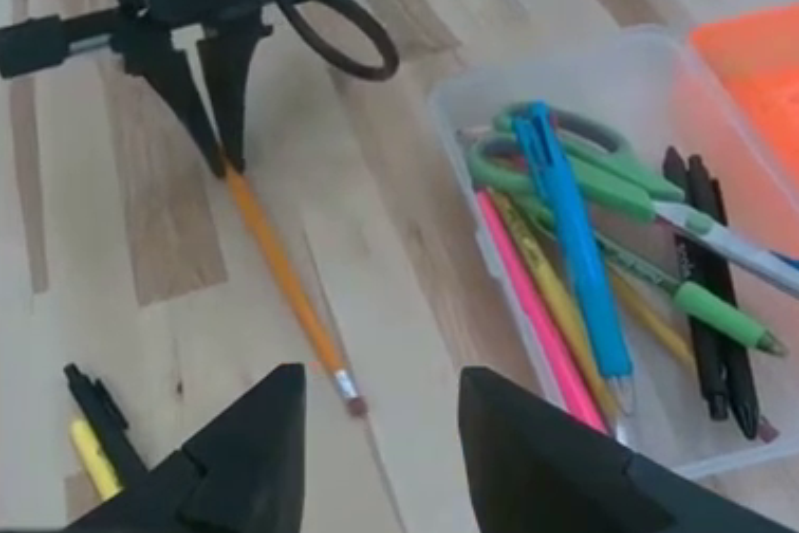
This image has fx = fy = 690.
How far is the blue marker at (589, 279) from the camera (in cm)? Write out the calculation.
True span ≈ 14.0 cm
Endpoints: (528, 108), (634, 405)
Span in pixels = √((634 - 528)² + (405 - 108)²) = 315 px
Depth = focal length · true span / span in pixels = 690 · 14.0 / 315 = 30.7 cm
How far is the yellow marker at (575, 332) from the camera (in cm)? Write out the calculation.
True span ≈ 11.2 cm
Endpoints: (506, 198), (619, 418)
Span in pixels = √((619 - 506)² + (418 - 198)²) = 247 px
Depth = focal length · true span / span in pixels = 690 · 11.2 / 247 = 31.3 cm
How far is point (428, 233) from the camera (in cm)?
34.5
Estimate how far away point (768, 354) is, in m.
0.287
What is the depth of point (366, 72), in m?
0.392
